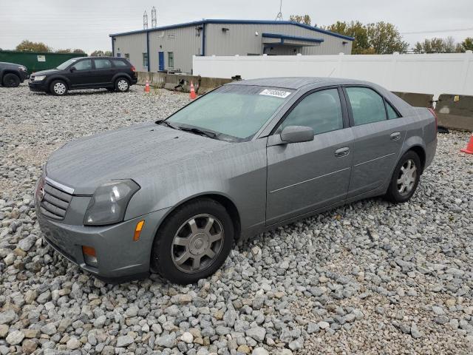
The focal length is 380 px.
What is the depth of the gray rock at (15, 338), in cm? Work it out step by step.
Edges: (5, 337), (24, 337)
True size ≈ 12.1 cm
Apparent size = 24 - 5 = 19 px
Distance from the camera = focal length * true size / apparent size = 380 * 12.1 / 19 = 242.0 cm
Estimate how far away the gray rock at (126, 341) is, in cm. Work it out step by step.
Edges: (116, 342), (134, 339)
True size ≈ 11.7 cm
Apparent size = sqrt((134 - 116)^2 + (342 - 339)^2) = 18 px
Distance from the camera = focal length * true size / apparent size = 380 * 11.7 / 18 = 247.0 cm
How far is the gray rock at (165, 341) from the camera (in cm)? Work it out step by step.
Edges: (155, 340), (176, 340)
True size ≈ 13.6 cm
Apparent size = 176 - 155 = 21 px
Distance from the camera = focal length * true size / apparent size = 380 * 13.6 / 21 = 246.1 cm
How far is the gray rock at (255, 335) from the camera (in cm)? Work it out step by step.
Edges: (245, 333), (265, 333)
True size ≈ 14.1 cm
Apparent size = 265 - 245 = 20 px
Distance from the camera = focal length * true size / apparent size = 380 * 14.1 / 20 = 267.9 cm
